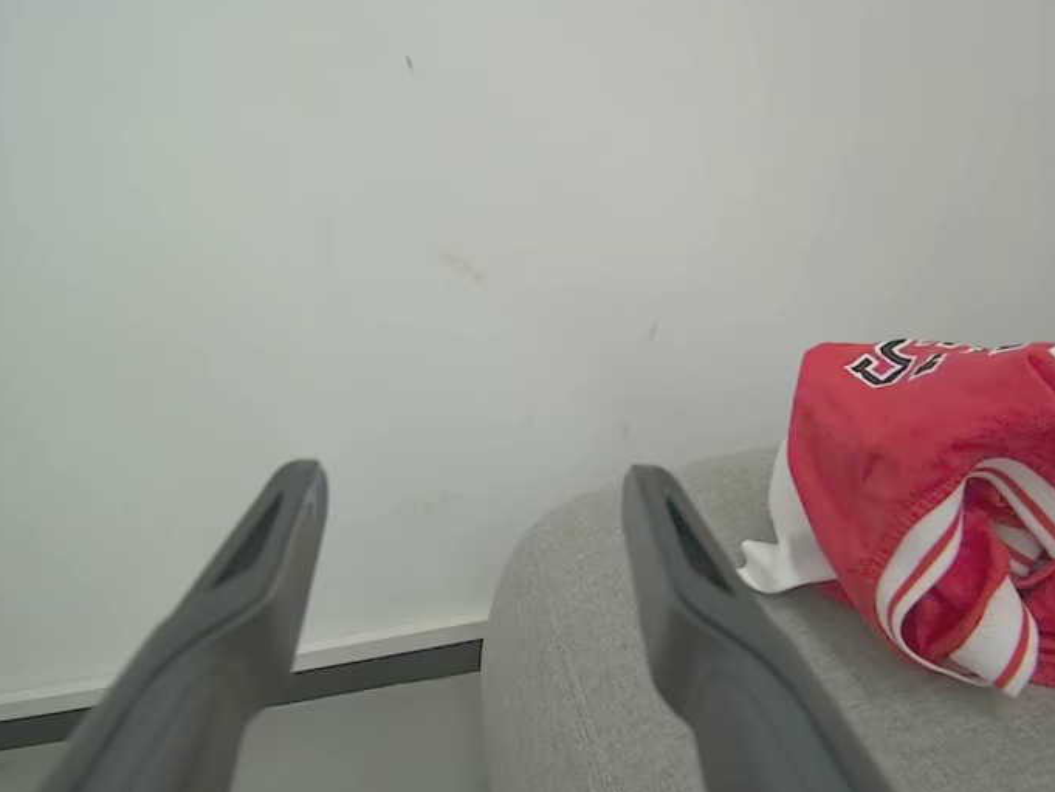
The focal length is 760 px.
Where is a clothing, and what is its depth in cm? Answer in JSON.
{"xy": [1001, 504], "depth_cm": 25.8}
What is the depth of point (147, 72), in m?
0.55
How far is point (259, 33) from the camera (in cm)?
54.7
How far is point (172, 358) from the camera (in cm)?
64.0
